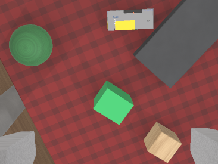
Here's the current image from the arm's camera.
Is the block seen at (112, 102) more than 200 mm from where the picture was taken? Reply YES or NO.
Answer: YES
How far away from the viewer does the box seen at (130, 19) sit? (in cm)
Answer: about 40.4 cm
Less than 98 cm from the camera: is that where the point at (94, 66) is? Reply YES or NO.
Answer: YES
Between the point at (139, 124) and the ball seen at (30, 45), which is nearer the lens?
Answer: the ball seen at (30, 45)
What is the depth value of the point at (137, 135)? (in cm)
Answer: about 48.4 cm
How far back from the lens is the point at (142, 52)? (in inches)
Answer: about 16.3 in
